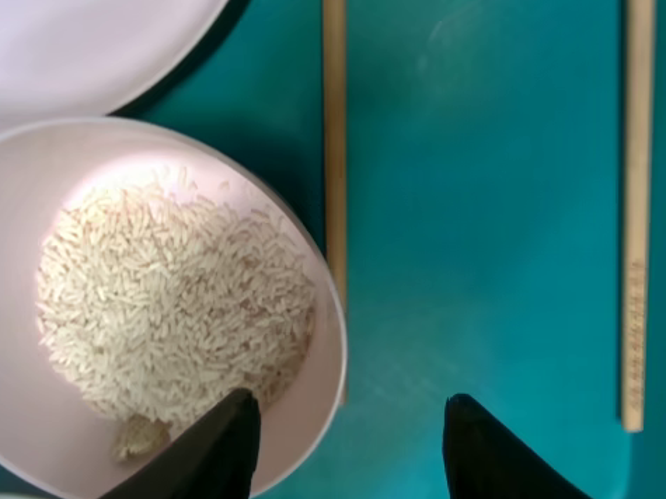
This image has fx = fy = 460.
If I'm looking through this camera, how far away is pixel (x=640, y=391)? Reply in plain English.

Approximately 166 millimeters.

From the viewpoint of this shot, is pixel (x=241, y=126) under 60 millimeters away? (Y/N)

N

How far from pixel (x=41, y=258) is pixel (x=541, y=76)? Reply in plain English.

173 millimeters

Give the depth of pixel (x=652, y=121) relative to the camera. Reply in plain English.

Roughly 140 millimeters.

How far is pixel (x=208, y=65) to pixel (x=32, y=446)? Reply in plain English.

Looks like 132 millimeters.

